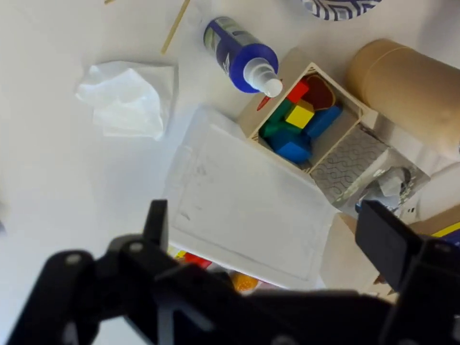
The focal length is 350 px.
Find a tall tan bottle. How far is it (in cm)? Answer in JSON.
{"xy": [434, 99], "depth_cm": 40.1}
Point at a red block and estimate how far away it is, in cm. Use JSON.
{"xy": [300, 89], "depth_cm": 49.7}
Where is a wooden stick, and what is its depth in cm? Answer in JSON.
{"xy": [168, 39], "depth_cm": 46.6}
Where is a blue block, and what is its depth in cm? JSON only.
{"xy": [324, 118], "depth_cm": 55.5}
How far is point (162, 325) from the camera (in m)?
0.10
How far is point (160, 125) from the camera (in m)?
0.51
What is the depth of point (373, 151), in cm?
49.3
